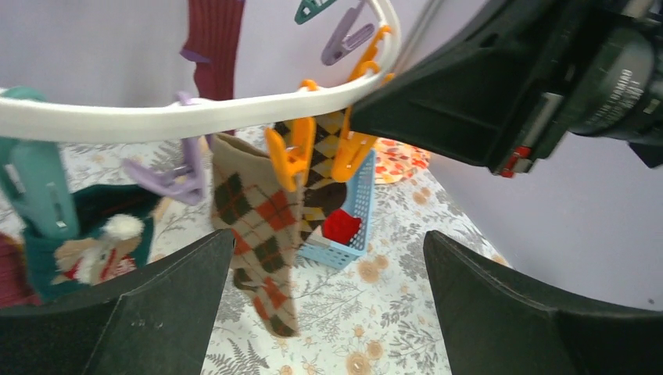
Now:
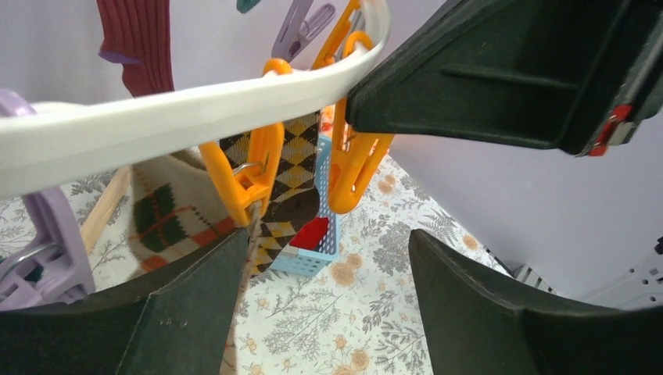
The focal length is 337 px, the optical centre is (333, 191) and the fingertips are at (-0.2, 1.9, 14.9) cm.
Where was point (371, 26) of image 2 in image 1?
[385, 57]
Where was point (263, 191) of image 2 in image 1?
[303, 165]
